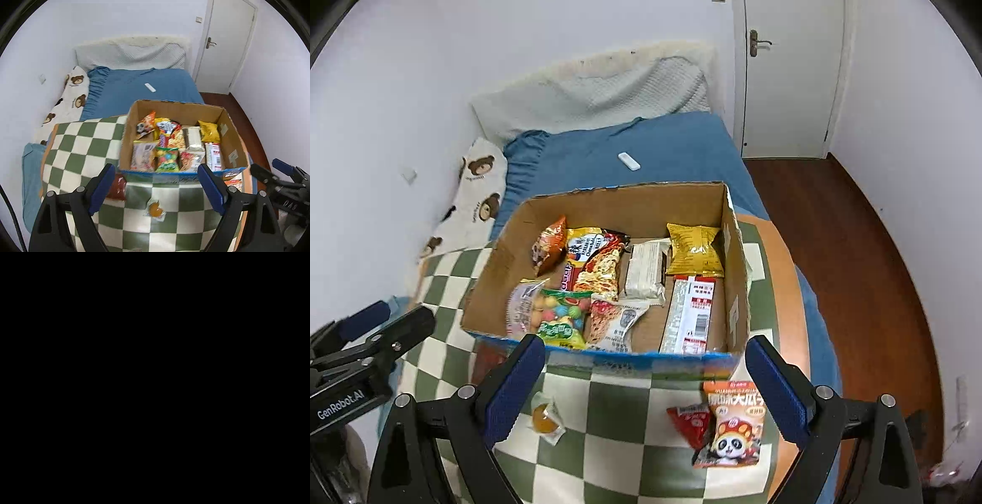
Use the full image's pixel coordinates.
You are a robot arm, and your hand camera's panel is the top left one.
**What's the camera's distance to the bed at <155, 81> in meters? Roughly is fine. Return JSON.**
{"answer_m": 1.2}

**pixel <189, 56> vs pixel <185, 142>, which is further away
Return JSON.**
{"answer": "pixel <189, 56>"}

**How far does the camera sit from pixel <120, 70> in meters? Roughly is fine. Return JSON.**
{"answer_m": 1.3}

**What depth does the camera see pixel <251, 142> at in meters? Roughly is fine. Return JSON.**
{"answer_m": 1.3}

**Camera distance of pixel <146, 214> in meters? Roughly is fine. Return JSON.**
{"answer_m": 0.3}

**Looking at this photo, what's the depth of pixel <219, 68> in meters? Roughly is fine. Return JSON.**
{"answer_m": 1.5}

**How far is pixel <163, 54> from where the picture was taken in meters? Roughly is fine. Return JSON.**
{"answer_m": 1.2}

